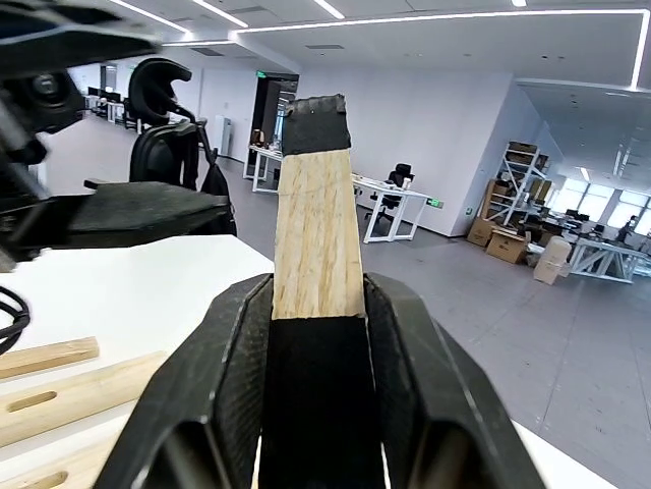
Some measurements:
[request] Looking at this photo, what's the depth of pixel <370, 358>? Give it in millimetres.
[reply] about 80 mm
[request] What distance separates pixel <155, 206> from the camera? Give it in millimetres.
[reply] about 121 mm
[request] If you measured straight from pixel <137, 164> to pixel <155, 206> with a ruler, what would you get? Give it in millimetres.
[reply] about 927 mm
